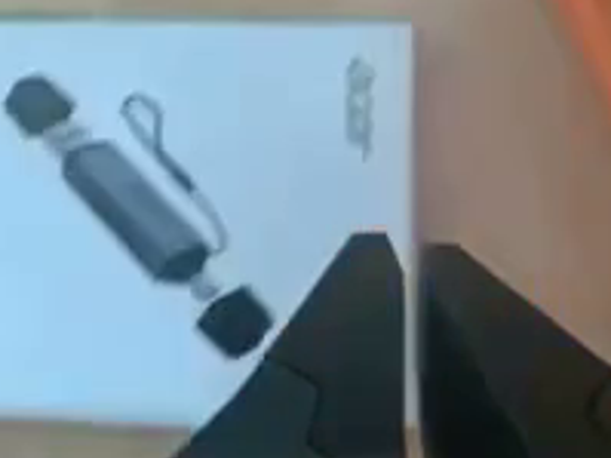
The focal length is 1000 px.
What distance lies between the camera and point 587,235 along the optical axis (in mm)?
210

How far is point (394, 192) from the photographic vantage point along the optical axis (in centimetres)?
20.2

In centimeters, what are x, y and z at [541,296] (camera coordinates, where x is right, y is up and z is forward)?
(5.0, -1.4, 21.0)

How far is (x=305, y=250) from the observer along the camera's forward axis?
0.666 ft

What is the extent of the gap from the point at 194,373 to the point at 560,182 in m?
0.086

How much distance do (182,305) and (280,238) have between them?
24mm

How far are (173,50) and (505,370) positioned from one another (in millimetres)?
153

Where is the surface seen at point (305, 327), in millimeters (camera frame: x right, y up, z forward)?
(0, -8, 81)

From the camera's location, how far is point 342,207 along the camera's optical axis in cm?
20.3

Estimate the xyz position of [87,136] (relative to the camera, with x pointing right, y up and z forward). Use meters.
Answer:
(-0.046, 0.020, 0.213)

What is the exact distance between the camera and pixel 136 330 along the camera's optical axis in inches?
8.10

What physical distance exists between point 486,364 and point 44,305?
14.9cm

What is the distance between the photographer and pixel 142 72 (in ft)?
0.699

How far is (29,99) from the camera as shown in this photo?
21.6cm

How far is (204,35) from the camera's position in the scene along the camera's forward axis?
21.2 cm

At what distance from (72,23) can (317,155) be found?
0.207ft

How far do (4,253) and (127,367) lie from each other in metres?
0.036

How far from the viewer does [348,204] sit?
203 millimetres
